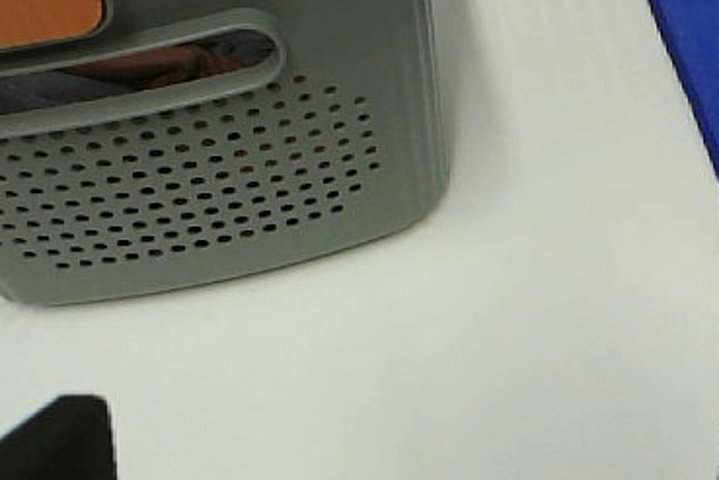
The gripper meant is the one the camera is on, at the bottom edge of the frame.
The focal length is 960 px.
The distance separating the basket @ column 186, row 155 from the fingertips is 278 mm.
